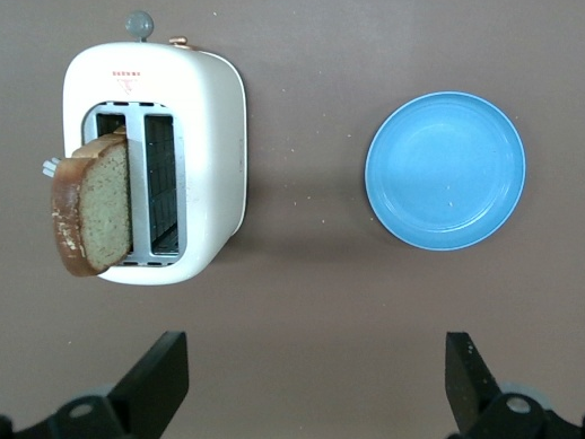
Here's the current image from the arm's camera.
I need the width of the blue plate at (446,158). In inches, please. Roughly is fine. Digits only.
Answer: 8
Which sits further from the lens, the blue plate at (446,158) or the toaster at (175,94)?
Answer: blue plate
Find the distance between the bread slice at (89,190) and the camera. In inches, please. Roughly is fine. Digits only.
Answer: 13
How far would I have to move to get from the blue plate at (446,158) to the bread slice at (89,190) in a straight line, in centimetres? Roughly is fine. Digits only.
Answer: 39
